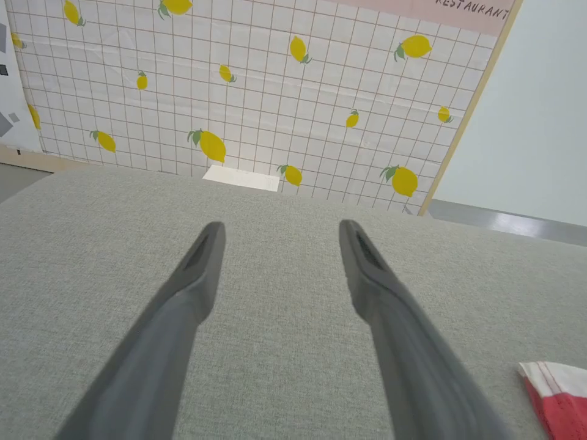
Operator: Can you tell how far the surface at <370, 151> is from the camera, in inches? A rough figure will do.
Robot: 34
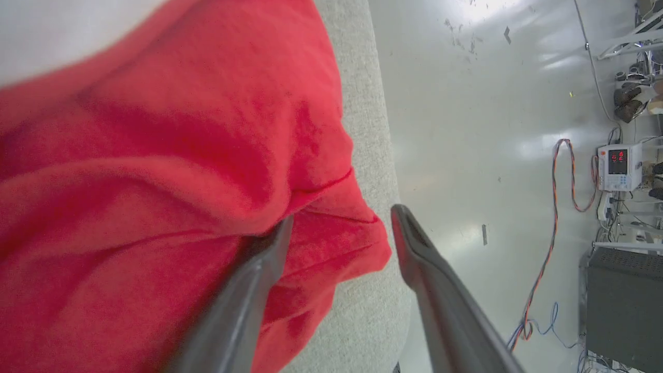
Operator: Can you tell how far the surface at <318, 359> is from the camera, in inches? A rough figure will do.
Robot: 5
